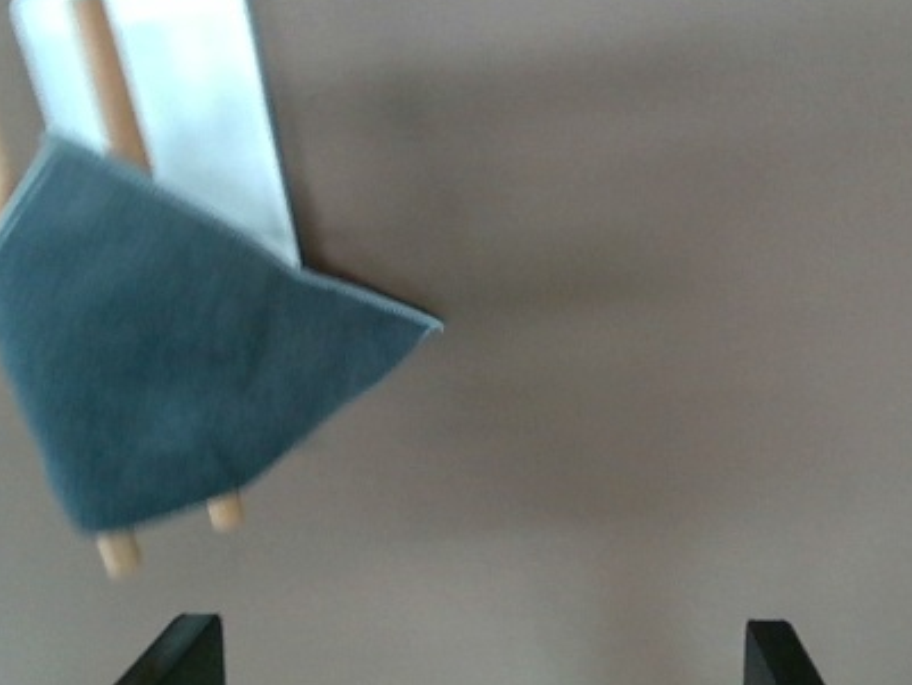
Can you confirm the cloth at <169, 356> lies to the right of the end effector? (Y/N)

N

Robot, how far up or down in your own frame do you need to shift to line up with the cloth at <169, 356>? (Unit: millimetres) Tell me briefly.

It's 22 mm up.

